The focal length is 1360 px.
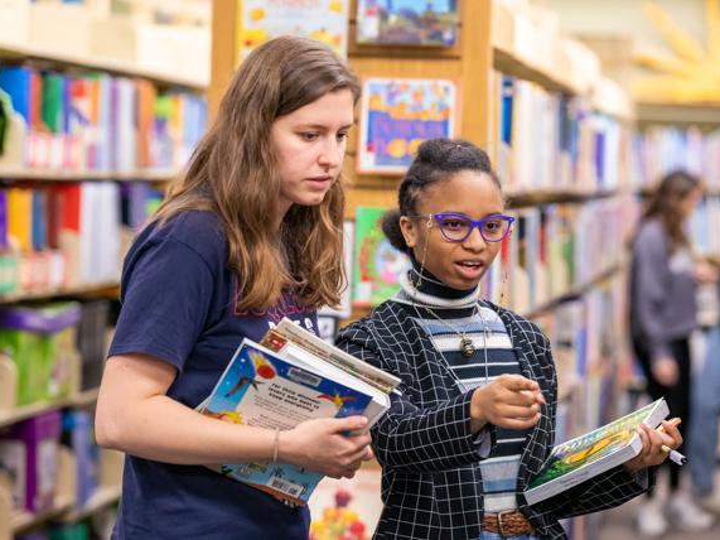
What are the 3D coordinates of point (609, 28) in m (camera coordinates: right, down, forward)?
(1.75, -1.69, 9.52)

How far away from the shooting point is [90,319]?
5.09m

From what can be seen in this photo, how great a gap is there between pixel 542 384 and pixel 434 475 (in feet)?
0.81

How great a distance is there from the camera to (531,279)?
4.31 meters

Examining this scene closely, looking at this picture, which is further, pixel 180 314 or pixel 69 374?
pixel 69 374

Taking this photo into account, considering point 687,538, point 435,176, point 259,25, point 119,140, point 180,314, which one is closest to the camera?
point 180,314

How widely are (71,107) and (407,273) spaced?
9.70ft

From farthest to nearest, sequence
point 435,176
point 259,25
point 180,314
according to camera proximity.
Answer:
1. point 259,25
2. point 435,176
3. point 180,314

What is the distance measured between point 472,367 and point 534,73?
2.76 metres

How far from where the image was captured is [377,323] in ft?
6.84

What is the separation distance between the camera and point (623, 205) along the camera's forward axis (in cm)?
800

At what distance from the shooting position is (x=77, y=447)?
5.00m

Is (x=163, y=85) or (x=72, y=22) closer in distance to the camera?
(x=72, y=22)

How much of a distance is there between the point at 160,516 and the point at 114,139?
359 centimetres

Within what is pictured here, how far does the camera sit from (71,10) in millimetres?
4960

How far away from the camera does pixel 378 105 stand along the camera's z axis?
308cm

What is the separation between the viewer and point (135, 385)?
169 cm

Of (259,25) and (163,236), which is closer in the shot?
(163,236)

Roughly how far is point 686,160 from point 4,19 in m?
5.24

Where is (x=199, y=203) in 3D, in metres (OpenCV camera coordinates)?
(-0.21, -0.09, 1.76)

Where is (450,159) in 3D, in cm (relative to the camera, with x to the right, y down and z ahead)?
(14, -17, 213)

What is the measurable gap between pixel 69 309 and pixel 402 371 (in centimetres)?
301

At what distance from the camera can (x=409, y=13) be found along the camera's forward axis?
309cm
